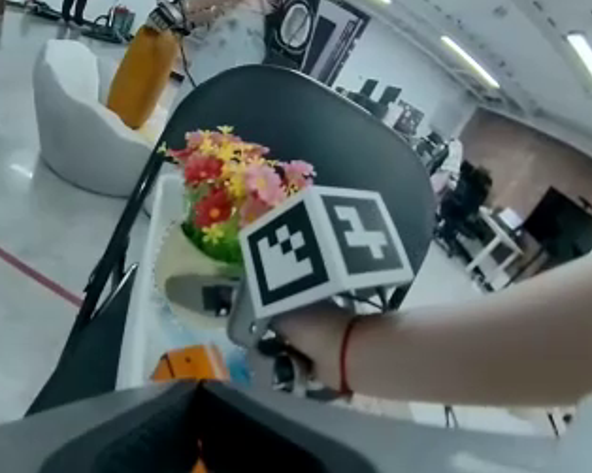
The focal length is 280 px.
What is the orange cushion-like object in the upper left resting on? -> It is resting on the white armchair.
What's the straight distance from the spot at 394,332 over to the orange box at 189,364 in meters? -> 0.214 m
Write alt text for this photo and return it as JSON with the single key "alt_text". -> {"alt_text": "A hand holding a device with a patterned black and white cube beside colourful flowers, with a dark chair and a bright room behind."}
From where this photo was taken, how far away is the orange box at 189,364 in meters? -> 0.275 m
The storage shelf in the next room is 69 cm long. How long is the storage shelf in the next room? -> The storage shelf in the next room is 69 cm long.
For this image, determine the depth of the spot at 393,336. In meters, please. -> 0.172 m
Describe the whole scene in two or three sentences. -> A bare arm with a red band at the wrist reaches in from the right, holding a device topped with a white cube that has black square patterns on its faces. Behind it are a bunch of colourful artificial-looking flowers and a dark chair back. The background is a bright indoor room with a pale floor, a white armchair, desks and ceiling lights.
